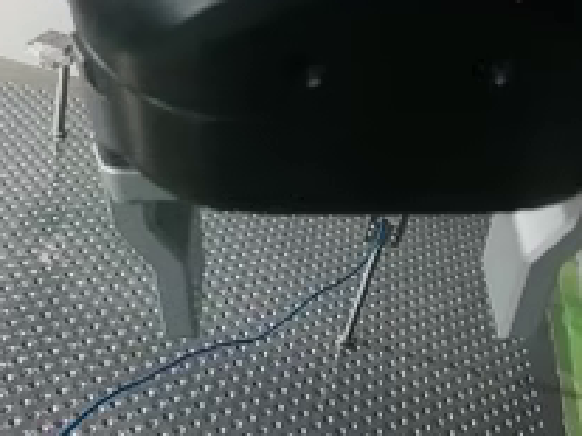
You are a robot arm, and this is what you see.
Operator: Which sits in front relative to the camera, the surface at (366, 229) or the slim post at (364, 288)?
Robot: the slim post at (364, 288)
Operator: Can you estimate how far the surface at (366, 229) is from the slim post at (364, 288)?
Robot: around 220mm
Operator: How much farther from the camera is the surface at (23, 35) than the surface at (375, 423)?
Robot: around 867mm
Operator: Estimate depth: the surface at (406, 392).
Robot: around 707mm
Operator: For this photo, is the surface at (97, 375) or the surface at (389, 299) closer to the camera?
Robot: the surface at (97, 375)
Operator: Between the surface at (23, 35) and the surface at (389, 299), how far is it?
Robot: around 992mm
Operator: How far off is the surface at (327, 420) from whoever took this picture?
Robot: around 655mm
